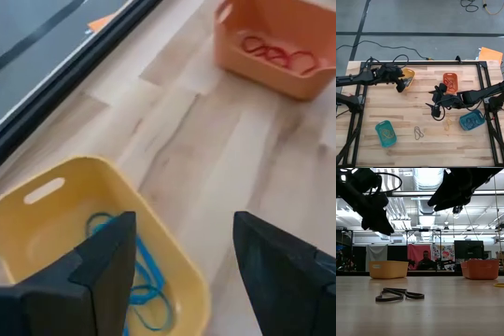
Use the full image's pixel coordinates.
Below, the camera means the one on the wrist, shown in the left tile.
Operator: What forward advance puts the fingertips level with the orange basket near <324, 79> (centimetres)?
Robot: 23.5 cm
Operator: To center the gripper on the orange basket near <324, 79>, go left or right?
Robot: right
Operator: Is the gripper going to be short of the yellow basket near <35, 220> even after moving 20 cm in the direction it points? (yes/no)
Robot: no
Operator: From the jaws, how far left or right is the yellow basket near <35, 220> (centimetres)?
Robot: left: 11.2 cm
